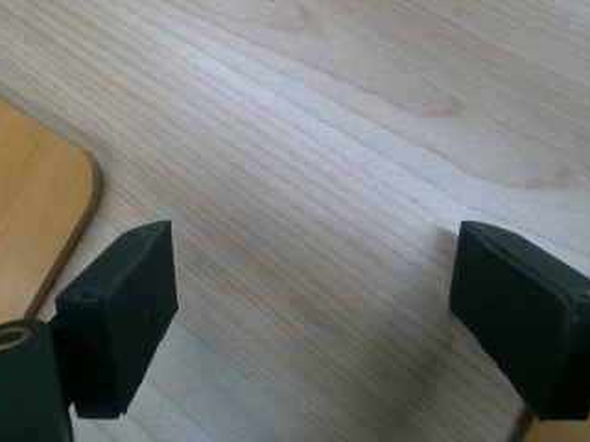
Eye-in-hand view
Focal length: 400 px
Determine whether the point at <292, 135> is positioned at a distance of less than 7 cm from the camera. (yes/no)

No.

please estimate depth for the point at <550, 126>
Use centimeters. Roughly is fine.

11

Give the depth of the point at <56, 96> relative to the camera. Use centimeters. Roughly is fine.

13

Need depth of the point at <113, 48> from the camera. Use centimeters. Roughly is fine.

12

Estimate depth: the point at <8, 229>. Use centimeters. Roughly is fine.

12

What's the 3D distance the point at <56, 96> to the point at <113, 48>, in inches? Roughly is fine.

1

